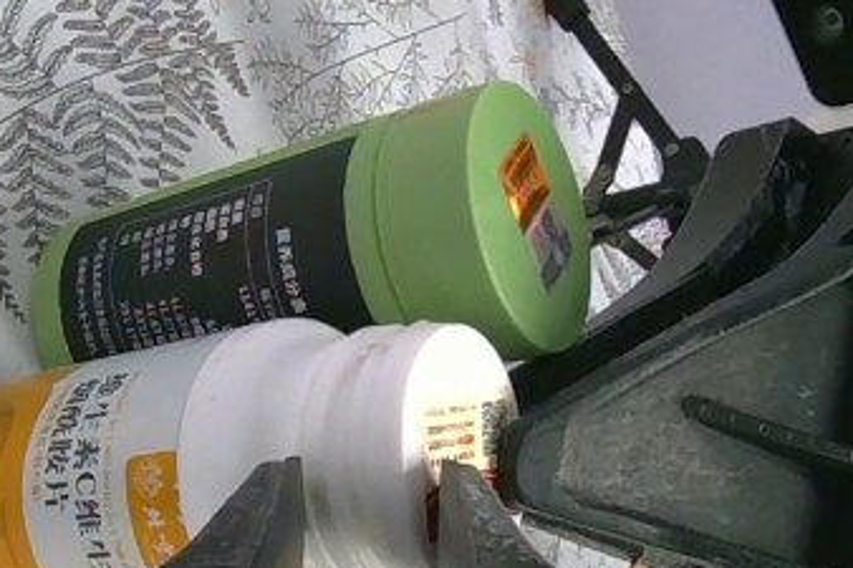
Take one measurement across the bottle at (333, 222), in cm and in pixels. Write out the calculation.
True size ≈ 10.9 cm
Endpoints: (68, 225), (585, 220)
Size in pixels = √((585 − 68)² + (225 − 220)²) = 517 px
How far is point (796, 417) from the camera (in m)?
0.18
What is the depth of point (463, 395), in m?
0.16
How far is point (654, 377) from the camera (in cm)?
17.2
